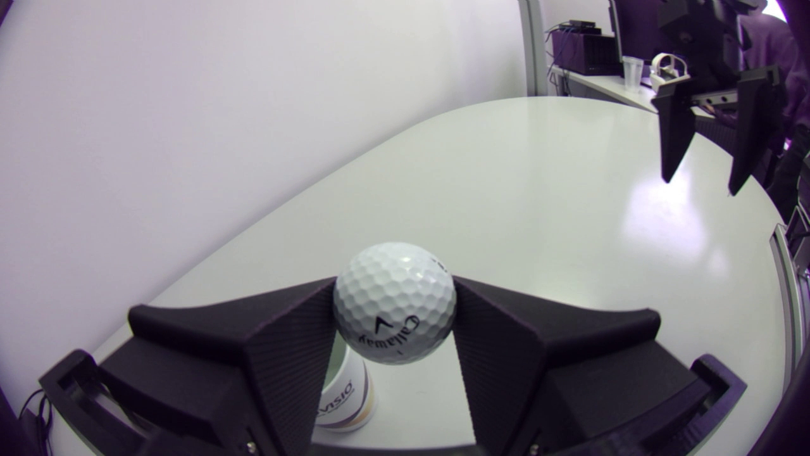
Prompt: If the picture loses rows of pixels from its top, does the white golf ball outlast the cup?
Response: no

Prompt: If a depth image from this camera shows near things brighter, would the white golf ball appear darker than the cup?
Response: no

